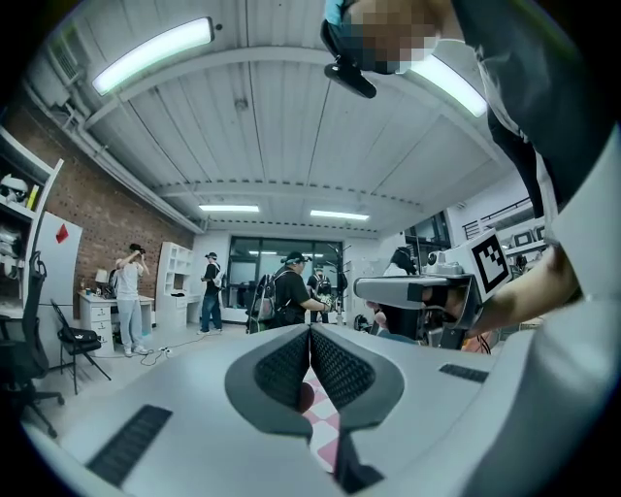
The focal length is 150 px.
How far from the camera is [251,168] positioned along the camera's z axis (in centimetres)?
220.3

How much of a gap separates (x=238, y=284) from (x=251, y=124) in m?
4.060

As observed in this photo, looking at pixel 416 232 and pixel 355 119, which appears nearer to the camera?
pixel 355 119

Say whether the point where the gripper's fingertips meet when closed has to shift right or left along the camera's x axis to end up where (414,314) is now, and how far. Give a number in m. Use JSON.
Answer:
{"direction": "right", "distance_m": 0.126}

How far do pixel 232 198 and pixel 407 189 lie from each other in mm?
3809

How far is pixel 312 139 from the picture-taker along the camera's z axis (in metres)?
1.708

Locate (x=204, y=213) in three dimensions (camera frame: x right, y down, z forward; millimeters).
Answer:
(-2993, -1025, 3604)

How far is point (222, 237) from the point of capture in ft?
13.906

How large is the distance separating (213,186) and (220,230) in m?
2.185

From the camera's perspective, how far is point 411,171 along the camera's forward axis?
6.847 ft

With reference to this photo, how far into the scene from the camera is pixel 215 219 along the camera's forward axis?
4.081 m

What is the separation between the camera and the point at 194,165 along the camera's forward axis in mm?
1940

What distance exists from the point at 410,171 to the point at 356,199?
1141 millimetres

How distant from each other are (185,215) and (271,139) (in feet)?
12.505

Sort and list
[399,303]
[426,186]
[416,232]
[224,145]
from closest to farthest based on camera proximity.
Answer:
[399,303], [224,145], [426,186], [416,232]

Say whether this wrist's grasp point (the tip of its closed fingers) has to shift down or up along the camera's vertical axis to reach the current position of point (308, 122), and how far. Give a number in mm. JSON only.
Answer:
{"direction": "up", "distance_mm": 1596}

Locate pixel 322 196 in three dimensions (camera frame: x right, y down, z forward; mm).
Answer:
(247, -993, 2678)

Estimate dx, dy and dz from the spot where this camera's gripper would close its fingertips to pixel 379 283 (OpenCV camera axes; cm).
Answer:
(7.1, -1.4, 4.4)

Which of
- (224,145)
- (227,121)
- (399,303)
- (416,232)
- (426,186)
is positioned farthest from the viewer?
(416,232)

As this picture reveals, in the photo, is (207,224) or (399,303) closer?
(399,303)

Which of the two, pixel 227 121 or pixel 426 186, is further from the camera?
pixel 426 186

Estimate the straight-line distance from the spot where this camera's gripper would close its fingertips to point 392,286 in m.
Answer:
0.092

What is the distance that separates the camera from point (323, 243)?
4813mm

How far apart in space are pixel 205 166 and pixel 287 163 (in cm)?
144.7

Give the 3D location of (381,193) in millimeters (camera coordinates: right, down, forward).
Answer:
(1536, -1180, 2834)

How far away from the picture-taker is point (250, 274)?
14.115 ft

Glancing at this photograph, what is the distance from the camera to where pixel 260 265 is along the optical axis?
14.364 ft
